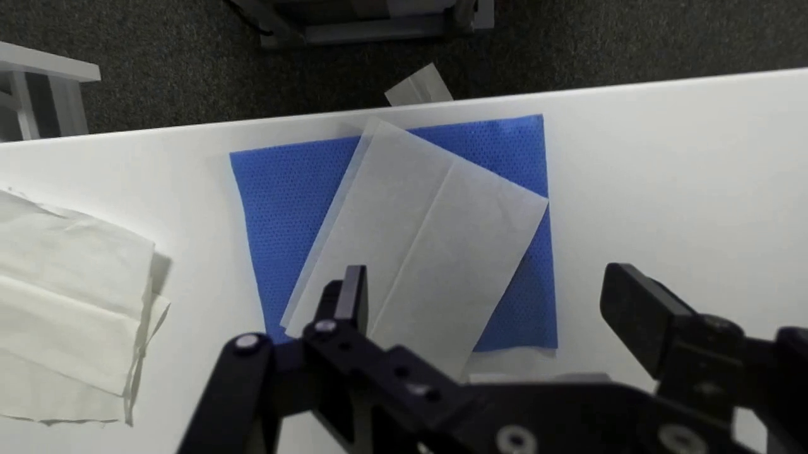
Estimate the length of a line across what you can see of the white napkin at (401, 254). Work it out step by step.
Actual size ≈ 14.9 cm
Edges: (332, 227), (501, 294)
Size in the image = √((501 − 332)² + (294 − 227)²) = 182 px
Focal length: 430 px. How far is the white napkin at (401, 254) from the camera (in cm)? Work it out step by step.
Depth = focal length × actual size ÷ size in the image = 430 × 14.9 ÷ 182 = 35.2 cm
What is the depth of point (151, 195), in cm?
36.6
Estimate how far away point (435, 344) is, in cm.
36.6
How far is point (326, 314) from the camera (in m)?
0.13
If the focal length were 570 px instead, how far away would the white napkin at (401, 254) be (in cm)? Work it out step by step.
Depth = focal length × actual size ÷ size in the image = 570 × 14.9 ÷ 182 = 46.7 cm
